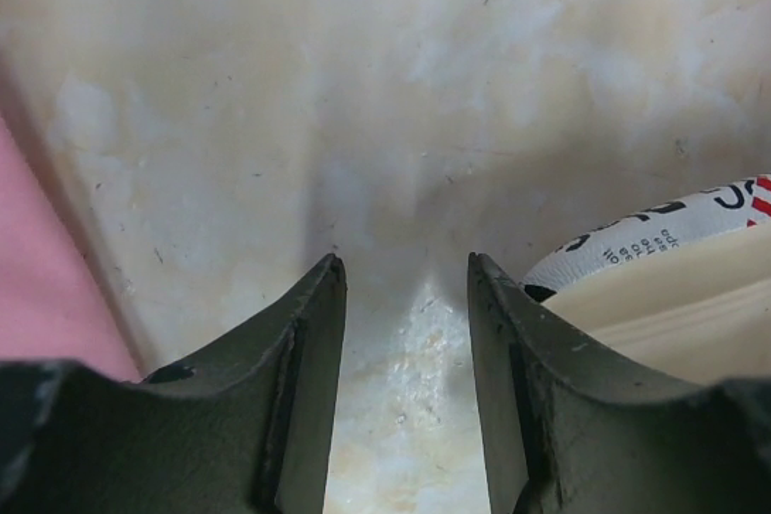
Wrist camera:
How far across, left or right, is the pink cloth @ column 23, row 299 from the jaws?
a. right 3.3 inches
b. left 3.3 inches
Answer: b
